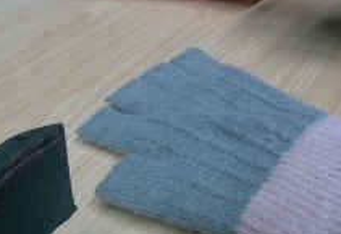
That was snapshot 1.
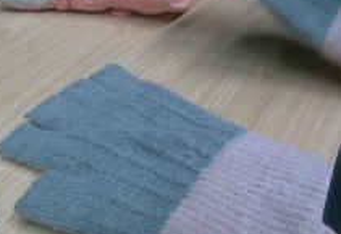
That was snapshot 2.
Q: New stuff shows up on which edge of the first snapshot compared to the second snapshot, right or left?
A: left
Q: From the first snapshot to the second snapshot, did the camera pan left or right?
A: right
